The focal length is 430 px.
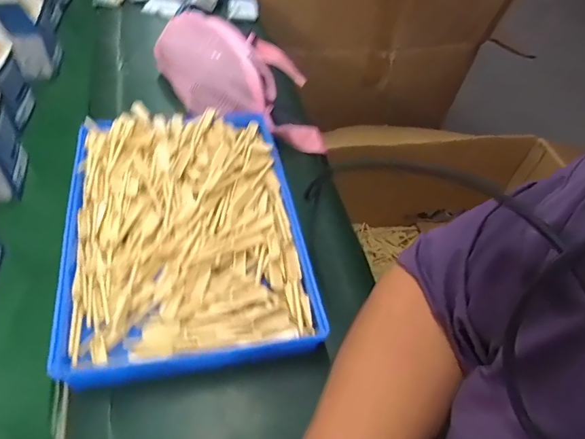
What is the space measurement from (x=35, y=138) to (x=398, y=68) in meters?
0.938

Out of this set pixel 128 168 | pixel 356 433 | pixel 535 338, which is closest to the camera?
pixel 535 338

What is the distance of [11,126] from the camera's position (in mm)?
560

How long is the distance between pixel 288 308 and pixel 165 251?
0.136 m

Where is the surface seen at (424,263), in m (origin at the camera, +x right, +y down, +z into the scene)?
(0.107, 0.036, 0.366)

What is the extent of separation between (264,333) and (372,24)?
0.896 m

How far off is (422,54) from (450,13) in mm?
131

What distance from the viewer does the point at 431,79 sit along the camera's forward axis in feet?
4.218

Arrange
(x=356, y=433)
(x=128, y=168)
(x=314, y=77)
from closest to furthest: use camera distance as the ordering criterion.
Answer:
(x=356, y=433) → (x=128, y=168) → (x=314, y=77)

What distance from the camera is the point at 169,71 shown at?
63.6 cm

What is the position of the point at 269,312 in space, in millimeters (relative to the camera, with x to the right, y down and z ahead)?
(-23, 88, 410)

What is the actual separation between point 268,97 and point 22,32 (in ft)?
1.215

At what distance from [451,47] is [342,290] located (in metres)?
0.908

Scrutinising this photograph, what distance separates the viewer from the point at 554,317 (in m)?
0.227

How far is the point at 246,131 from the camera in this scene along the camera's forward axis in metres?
0.555

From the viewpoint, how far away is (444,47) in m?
1.134

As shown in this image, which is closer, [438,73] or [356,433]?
[356,433]

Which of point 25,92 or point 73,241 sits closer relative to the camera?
point 73,241

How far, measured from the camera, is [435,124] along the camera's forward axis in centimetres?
154.0

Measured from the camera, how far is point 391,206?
43.26 inches

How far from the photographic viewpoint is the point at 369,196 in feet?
3.598

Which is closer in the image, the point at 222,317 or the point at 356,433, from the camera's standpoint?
the point at 356,433

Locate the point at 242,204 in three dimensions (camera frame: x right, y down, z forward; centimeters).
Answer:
(-5.6, -1.7, 47.4)
